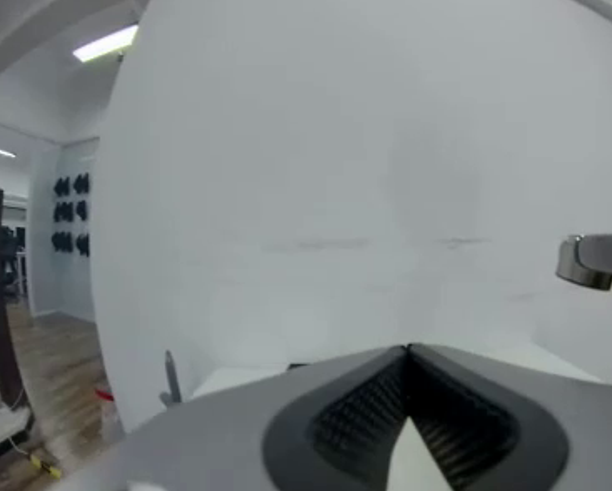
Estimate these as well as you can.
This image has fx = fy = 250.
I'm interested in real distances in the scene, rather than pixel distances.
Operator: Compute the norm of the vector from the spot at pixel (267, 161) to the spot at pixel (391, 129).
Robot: 11.5 inches
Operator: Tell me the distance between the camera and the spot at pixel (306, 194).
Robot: 22.0 inches
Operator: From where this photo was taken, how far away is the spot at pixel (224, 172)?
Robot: 23.3 inches
